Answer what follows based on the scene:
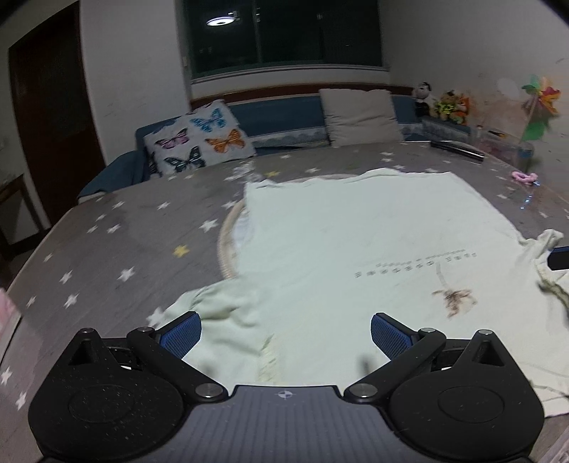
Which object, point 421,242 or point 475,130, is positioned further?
point 475,130

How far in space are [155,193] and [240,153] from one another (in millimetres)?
1171

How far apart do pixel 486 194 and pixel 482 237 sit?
0.18 metres

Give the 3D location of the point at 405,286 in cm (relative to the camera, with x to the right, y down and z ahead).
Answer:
(11.1, 3.5, 22.7)

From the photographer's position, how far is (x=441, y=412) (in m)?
0.04

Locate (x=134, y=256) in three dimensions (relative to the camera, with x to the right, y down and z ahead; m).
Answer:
(-0.201, 0.011, 0.304)

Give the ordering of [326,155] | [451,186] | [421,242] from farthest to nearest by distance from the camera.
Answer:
[326,155] > [451,186] > [421,242]

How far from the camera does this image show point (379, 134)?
1.73 m

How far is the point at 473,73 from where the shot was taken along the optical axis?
4.155ft

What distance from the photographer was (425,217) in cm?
31.8

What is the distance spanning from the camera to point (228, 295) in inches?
8.09

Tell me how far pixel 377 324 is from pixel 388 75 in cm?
315.3

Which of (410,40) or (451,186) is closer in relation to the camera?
(451,186)

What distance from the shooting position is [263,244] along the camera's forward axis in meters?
0.30

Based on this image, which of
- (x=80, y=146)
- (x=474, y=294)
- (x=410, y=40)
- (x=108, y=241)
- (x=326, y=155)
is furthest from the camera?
(x=410, y=40)

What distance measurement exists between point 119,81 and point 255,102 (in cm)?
110.8

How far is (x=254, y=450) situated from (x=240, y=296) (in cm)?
17.1

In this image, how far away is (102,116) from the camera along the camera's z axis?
149.5 centimetres

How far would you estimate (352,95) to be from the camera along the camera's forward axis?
1.67 metres

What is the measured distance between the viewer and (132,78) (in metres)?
1.41

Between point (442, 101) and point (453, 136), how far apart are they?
15.85 inches

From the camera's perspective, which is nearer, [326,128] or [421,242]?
[421,242]

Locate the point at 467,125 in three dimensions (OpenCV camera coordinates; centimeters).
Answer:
(141.2, -96.2, 152.3)
